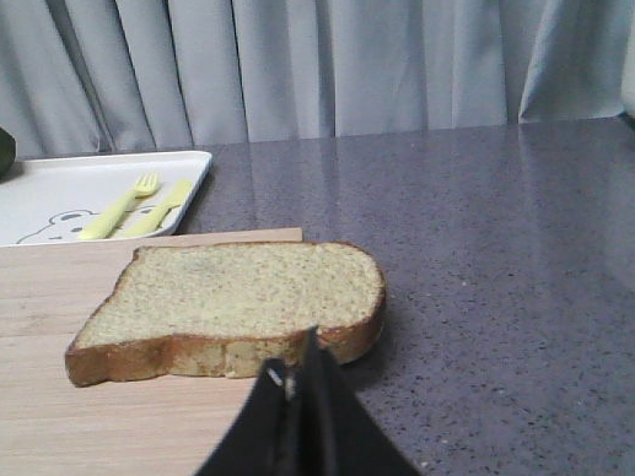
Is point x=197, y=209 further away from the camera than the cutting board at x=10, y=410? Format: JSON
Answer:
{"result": true}
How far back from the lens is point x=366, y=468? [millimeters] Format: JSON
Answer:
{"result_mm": 76}
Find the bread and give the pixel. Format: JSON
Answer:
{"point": [237, 308]}
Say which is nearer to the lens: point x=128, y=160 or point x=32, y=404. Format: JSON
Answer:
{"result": "point x=32, y=404"}
